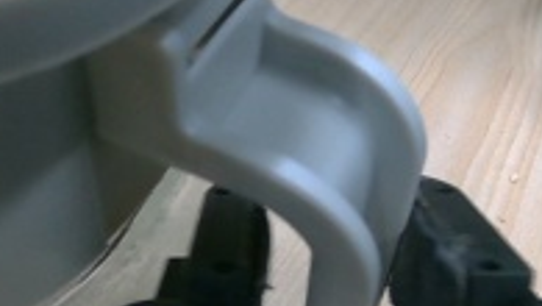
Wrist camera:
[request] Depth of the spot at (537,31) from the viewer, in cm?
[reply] 23.8 cm
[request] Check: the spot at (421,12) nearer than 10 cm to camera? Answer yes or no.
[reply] No
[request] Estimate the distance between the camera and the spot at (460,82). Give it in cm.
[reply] 21.2 cm
